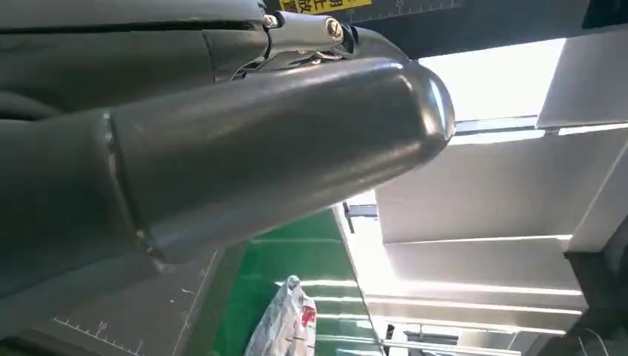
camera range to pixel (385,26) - 324 millimeters
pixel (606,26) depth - 278 millimeters
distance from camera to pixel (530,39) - 301 millimeters
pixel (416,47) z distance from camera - 331 millimeters
